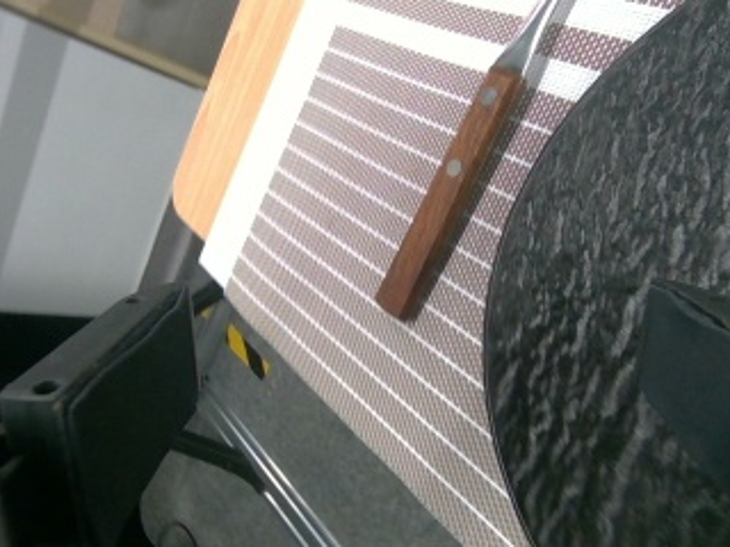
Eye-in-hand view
The estimated depth of the surface at (37, 108) from the camera is 104.1 centimetres.
Between the surface at (573, 140) and the surface at (3, 199), the one more in the foreground is the surface at (573, 140).
The camera's distance to the surface at (74, 126) comes out to 109.8 centimetres.
Looking through the camera, the surface at (26, 315) is about 97.9 centimetres away.
Of the surface at (76, 504) and the surface at (42, 51), the lower depth value goes to the surface at (76, 504).
